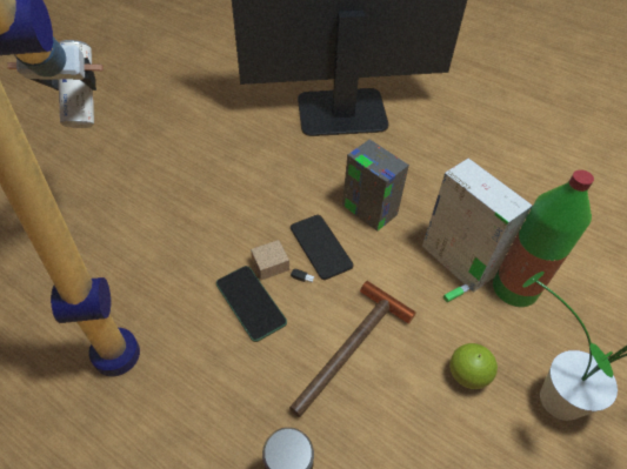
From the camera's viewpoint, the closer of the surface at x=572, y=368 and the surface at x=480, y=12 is the surface at x=572, y=368.
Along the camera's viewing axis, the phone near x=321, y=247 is 109.8cm out.
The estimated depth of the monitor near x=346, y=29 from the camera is 116.0cm.
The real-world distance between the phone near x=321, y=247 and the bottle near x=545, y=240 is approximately 42.2cm.
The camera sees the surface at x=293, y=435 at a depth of 76.1cm.
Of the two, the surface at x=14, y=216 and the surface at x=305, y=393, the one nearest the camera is the surface at x=305, y=393.
